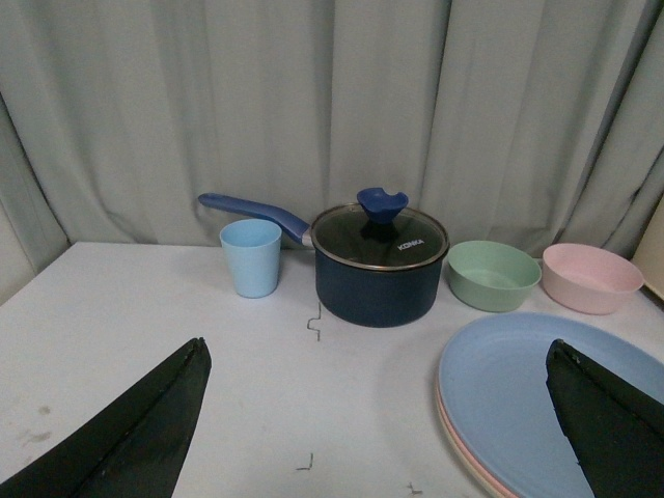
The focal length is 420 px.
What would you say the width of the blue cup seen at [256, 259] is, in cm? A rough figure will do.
About 7 cm.
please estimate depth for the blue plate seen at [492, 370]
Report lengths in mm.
Looks like 428 mm.
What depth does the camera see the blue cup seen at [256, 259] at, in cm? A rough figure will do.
About 50 cm from the camera.
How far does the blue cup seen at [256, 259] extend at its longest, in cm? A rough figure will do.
close to 10 cm
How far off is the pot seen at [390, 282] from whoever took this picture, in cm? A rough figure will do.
46 cm from the camera.
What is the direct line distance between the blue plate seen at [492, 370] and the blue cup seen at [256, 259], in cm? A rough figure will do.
About 29 cm.
